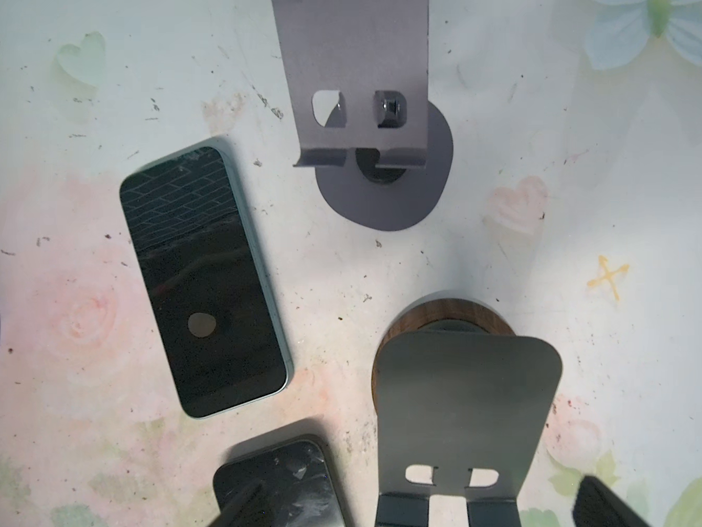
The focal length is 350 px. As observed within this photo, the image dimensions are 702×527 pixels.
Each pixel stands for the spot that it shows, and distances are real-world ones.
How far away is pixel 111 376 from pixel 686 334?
0.357 m

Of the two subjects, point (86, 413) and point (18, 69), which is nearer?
point (86, 413)

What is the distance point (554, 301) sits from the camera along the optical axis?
7.61 inches

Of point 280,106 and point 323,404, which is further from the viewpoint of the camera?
point 280,106

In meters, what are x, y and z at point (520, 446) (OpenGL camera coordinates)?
(0.071, -0.072, -0.134)

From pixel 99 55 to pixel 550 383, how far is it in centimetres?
32.8

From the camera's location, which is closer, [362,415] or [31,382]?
[362,415]

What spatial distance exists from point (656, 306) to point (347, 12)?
21.4cm

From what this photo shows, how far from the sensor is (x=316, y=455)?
0.206 m

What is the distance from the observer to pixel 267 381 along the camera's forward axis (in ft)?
0.730

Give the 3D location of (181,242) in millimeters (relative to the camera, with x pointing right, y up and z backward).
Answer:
(-100, 10, -243)

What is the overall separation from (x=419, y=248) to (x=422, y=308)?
3.5 cm

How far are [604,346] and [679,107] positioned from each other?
142 millimetres

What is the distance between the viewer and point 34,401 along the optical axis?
266 millimetres

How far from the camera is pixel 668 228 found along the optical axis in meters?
0.182

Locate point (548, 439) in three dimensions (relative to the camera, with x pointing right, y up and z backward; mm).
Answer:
(117, -98, -186)

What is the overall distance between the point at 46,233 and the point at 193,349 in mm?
126

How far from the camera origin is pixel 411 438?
143mm

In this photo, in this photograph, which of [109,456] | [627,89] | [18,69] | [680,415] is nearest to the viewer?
[680,415]

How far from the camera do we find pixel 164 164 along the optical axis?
0.249 m

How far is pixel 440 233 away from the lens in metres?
0.214

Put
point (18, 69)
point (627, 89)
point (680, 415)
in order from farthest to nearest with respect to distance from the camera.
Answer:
1. point (18, 69)
2. point (627, 89)
3. point (680, 415)

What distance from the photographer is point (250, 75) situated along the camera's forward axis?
25.4 cm
